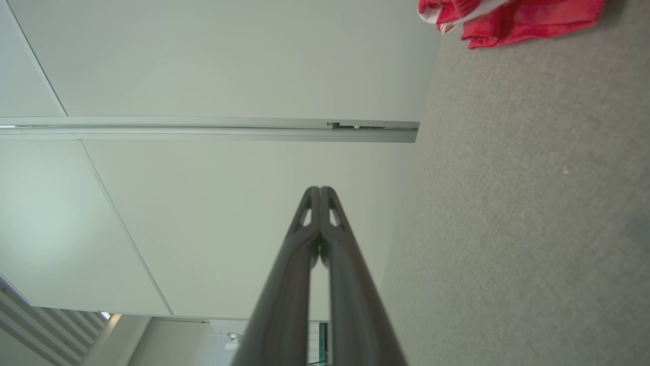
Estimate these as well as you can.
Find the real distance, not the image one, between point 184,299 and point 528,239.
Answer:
About 1429 mm
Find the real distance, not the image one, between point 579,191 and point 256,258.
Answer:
About 1031 mm
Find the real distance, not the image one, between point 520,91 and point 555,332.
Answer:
About 156 mm
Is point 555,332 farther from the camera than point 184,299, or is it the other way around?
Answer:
Point 184,299
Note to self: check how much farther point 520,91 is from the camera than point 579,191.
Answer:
About 41 mm
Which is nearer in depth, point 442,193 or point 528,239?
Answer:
Point 528,239
